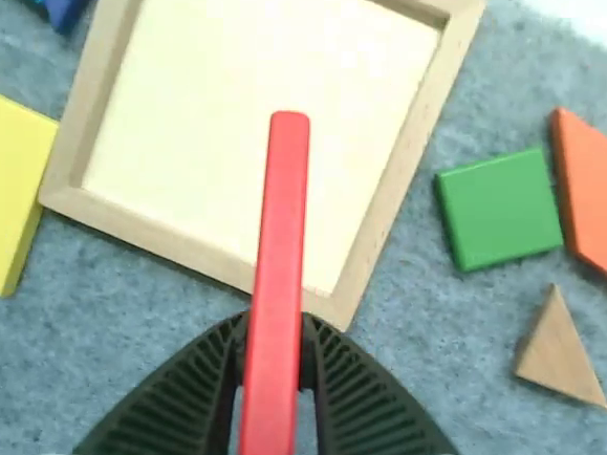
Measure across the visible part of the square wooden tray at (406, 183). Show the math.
Physical size ~ 12.4 cm
Opposite edges: (89, 31), (419, 163)
Size in pixels = sqrt((419 - 89)**2 + (163 - 31)**2) = 355 px
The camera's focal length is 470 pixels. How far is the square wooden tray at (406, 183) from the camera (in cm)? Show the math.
Distance from the camera = focal length * physical size / size in pixels = 470 * 12.4 / 355 = 16.4 cm
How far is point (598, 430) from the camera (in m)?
0.180
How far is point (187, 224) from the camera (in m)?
0.178
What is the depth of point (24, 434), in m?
0.194
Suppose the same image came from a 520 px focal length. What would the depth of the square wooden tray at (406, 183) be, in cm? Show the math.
Distance from the camera = focal length * physical size / size in pixels = 520 * 12.4 / 355 = 18.2 cm
